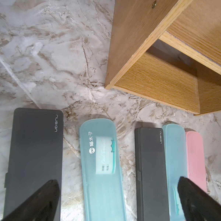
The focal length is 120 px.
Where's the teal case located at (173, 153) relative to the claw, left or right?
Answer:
Right
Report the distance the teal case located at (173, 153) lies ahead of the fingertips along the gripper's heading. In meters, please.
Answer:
0.179 meters
